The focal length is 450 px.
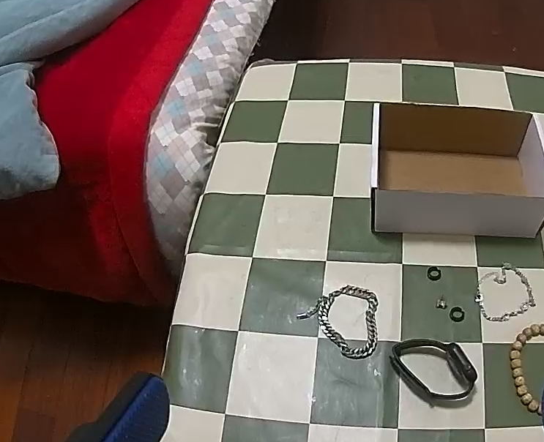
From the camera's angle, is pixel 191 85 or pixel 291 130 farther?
pixel 191 85

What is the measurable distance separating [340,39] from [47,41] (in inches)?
40.64

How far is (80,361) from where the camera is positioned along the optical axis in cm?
90.2

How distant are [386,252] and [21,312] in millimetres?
962

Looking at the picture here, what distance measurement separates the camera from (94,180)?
56.2 centimetres

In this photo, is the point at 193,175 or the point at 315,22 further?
the point at 315,22

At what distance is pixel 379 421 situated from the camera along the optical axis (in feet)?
1.121

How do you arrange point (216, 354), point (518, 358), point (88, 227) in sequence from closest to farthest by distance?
point (518, 358) < point (216, 354) < point (88, 227)

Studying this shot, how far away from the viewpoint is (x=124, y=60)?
628 millimetres

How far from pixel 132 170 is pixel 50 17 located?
338mm

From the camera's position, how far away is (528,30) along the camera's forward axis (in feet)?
4.364

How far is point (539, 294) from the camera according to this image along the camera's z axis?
373mm

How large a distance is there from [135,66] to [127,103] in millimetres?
87

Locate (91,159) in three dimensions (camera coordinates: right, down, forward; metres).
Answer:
(-0.235, -0.080, 0.546)

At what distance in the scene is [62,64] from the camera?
2.130ft

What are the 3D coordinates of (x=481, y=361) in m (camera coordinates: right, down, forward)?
(0.182, 0.125, 0.352)

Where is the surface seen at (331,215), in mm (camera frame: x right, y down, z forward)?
(62, -6, 468)

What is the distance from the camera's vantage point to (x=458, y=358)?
0.340 m

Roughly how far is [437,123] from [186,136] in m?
0.312

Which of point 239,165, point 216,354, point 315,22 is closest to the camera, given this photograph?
point 216,354

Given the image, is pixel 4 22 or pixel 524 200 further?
pixel 4 22

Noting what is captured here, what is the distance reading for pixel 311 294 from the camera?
422 millimetres

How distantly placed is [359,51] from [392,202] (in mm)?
1093
